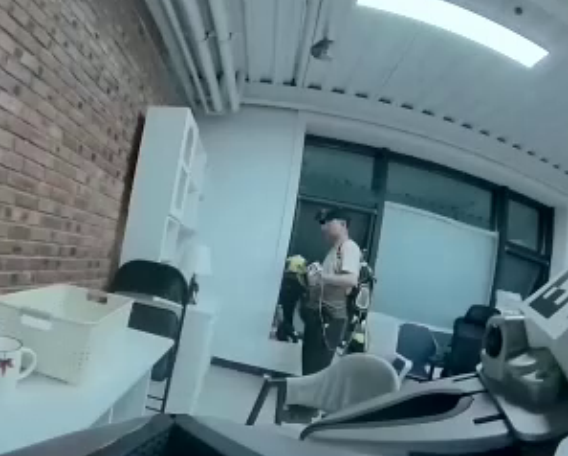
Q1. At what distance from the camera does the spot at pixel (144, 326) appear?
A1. The camera is 1.37 m from the spot at pixel (144, 326).

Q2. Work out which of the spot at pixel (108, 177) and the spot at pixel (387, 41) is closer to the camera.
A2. The spot at pixel (108, 177) is in front.

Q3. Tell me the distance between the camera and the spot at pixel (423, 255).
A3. Close to 3.40 m.

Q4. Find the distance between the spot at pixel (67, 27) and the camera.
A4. 0.83 m, roughly.

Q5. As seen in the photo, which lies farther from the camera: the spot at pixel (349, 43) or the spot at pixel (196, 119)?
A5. Looks like the spot at pixel (196, 119).

